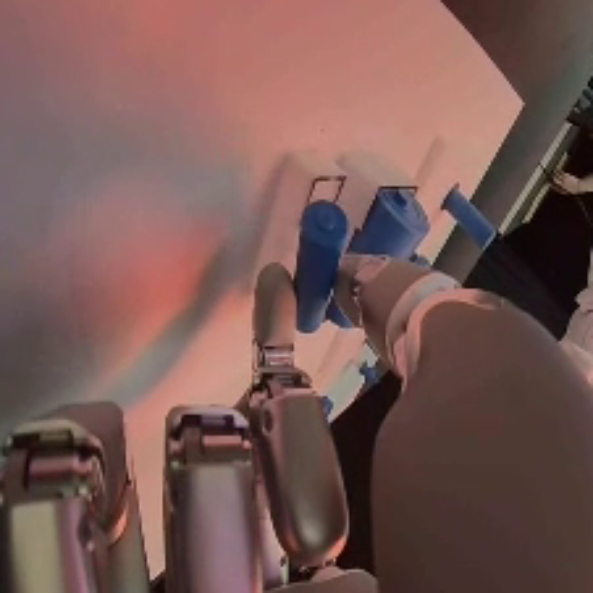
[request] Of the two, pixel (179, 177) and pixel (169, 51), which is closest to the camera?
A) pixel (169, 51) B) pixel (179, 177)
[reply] A
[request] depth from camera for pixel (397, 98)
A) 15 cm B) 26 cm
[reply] A
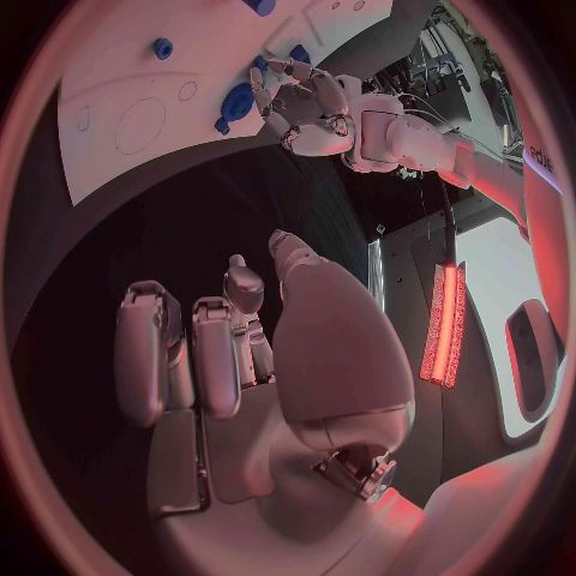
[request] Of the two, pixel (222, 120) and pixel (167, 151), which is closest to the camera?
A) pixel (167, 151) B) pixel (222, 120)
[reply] A
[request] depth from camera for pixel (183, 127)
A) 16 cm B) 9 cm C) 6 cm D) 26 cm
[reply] A
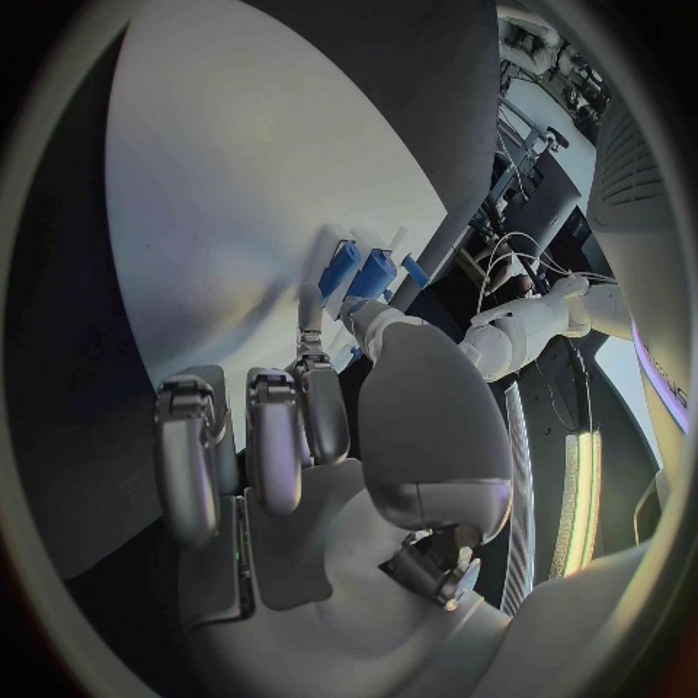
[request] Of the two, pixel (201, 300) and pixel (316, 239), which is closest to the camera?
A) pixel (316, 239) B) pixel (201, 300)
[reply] B
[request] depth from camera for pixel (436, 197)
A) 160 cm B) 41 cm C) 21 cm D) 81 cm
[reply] C
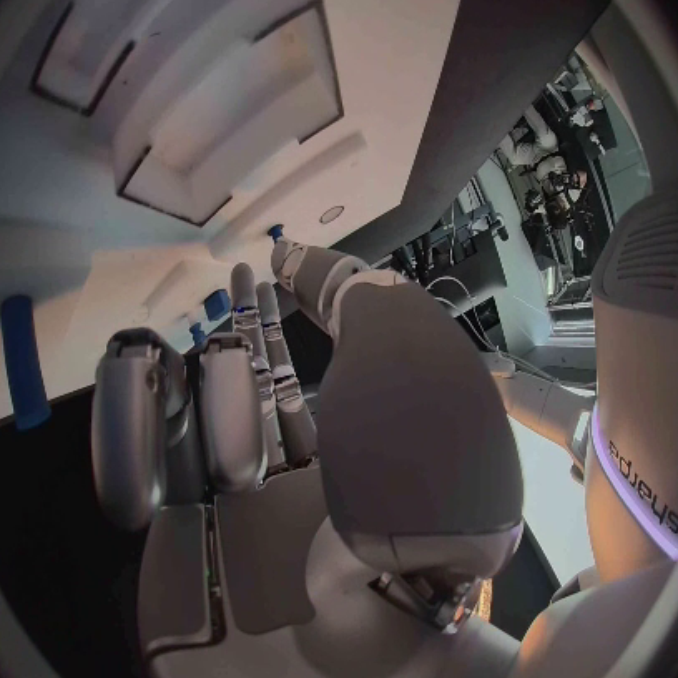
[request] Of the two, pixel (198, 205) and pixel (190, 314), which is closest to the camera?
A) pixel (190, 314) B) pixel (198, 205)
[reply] B
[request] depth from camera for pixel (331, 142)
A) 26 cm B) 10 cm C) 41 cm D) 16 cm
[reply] B
